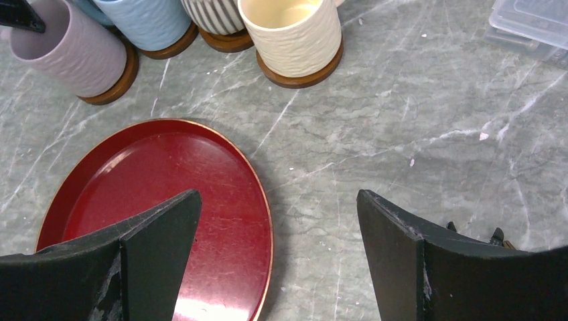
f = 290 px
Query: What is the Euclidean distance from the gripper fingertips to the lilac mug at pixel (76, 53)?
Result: The gap from the gripper tips to the lilac mug at pixel (76, 53) is around 35.4cm.
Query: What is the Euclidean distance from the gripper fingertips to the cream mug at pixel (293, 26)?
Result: The gap from the gripper tips to the cream mug at pixel (293, 26) is around 18.5cm.
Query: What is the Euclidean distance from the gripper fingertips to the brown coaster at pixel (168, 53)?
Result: The gap from the gripper tips to the brown coaster at pixel (168, 53) is around 34.8cm.
